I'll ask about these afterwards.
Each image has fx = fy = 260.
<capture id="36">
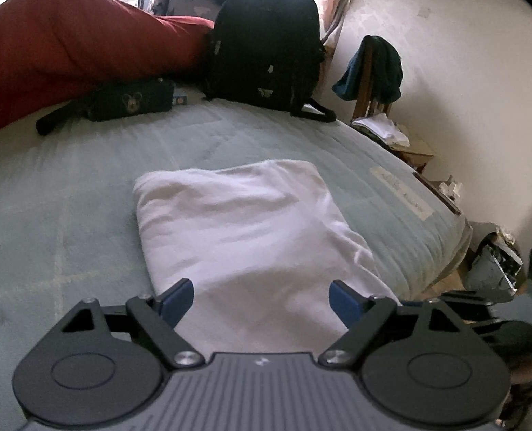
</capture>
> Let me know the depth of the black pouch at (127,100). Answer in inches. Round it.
19 in
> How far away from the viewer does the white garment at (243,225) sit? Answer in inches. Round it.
9 in
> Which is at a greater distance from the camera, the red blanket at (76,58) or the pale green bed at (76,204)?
the red blanket
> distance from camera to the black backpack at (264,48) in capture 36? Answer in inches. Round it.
24 in
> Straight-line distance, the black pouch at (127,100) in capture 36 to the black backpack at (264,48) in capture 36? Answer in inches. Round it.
16 in
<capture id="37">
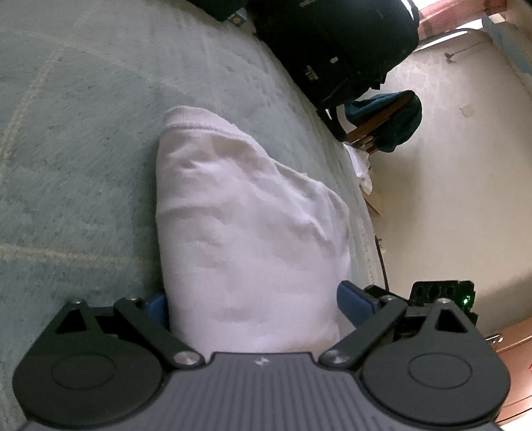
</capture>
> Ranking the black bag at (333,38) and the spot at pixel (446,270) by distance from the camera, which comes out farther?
the spot at pixel (446,270)
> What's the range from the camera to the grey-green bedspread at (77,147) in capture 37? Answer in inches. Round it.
4 in
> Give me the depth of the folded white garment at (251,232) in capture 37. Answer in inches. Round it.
6 in
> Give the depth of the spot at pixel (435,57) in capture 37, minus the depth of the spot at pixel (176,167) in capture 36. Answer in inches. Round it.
38 in
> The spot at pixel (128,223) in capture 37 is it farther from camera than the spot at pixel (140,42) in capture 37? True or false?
false
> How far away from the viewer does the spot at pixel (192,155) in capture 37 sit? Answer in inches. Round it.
6 in
